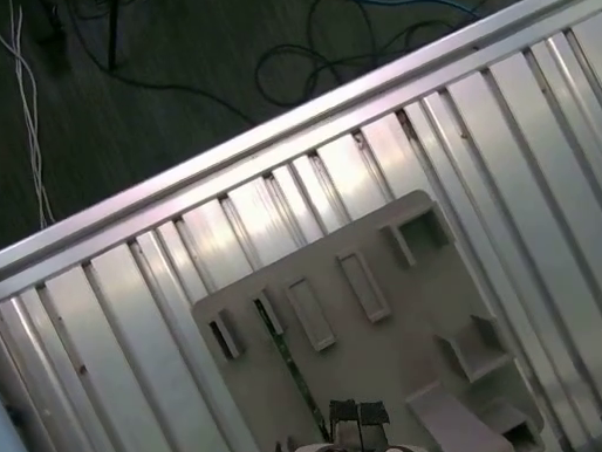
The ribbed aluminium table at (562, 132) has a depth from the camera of 375 millimetres.
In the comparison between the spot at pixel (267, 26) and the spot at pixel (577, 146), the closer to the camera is the spot at pixel (577, 146).
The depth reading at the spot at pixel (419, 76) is 387 millimetres.
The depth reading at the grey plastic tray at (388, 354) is 355 millimetres.
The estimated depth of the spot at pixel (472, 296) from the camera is 358 millimetres.
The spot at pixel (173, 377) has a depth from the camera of 366 millimetres.
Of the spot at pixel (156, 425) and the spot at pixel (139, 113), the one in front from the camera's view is the spot at pixel (156, 425).
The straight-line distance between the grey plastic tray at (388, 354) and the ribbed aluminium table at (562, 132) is 233 millimetres.
